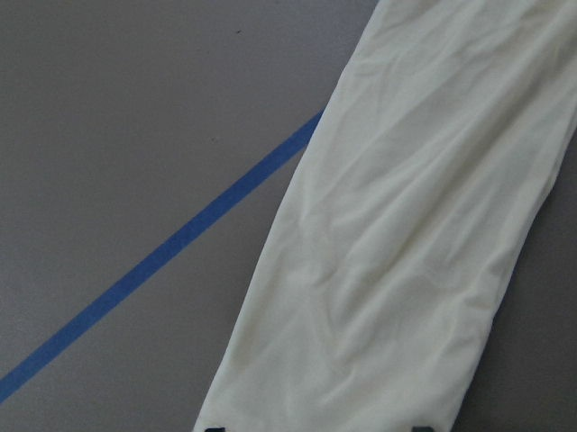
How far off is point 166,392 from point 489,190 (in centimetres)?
16.8

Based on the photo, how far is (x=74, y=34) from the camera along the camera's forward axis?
0.272m

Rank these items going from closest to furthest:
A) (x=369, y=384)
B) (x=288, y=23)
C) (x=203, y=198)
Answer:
(x=369, y=384) < (x=203, y=198) < (x=288, y=23)

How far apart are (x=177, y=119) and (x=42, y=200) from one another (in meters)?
0.088

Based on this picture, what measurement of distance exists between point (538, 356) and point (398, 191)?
87mm

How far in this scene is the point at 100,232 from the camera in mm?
221

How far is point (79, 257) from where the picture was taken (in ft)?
0.716

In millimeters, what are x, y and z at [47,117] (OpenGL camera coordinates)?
(-147, 61, -254)

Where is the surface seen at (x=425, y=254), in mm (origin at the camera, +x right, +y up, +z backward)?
(58, -15, -179)

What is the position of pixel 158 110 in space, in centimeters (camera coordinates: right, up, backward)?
(-7.4, 6.2, -23.8)

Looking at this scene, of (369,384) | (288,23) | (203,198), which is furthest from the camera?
(288,23)

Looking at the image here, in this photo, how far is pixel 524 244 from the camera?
0.581 ft

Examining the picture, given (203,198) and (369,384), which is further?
(203,198)

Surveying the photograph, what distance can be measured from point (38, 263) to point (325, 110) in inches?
6.74

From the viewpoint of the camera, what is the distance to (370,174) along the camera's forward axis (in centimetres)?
19.7

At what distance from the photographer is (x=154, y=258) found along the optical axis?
210 mm

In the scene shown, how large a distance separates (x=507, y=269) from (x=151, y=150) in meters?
0.185

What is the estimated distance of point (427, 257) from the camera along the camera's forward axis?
17.9 centimetres

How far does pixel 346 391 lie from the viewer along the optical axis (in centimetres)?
16.7

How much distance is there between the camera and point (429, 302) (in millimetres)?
173

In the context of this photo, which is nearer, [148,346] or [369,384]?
[369,384]

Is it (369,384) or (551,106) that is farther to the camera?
(551,106)

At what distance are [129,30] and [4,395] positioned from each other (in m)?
0.217
